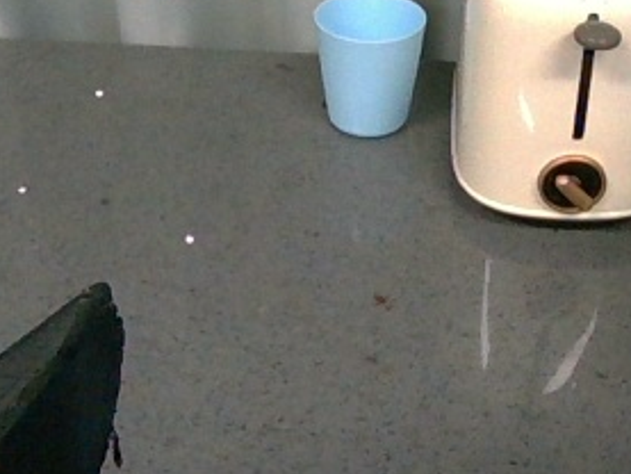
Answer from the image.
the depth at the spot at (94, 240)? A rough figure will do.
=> The camera is 573 mm from the spot at (94, 240).
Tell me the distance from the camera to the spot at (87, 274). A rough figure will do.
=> 548 mm or so.
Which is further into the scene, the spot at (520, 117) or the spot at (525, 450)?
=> The spot at (520, 117) is further.
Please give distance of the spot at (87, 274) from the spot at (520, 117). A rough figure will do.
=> I get 266 mm.
